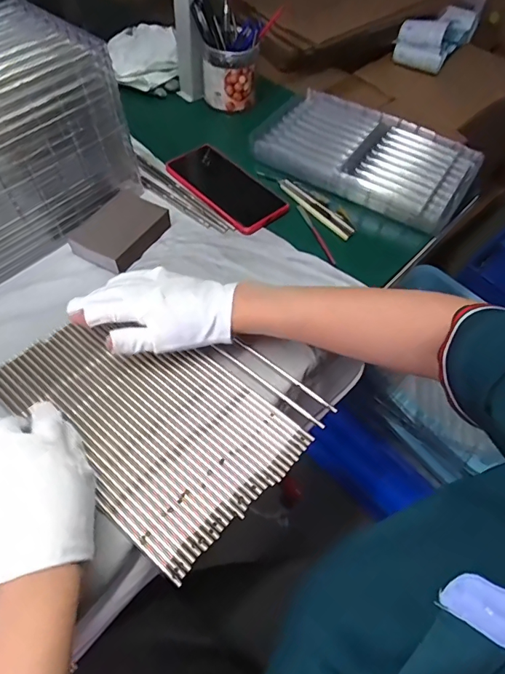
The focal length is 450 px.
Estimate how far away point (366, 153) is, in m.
0.62
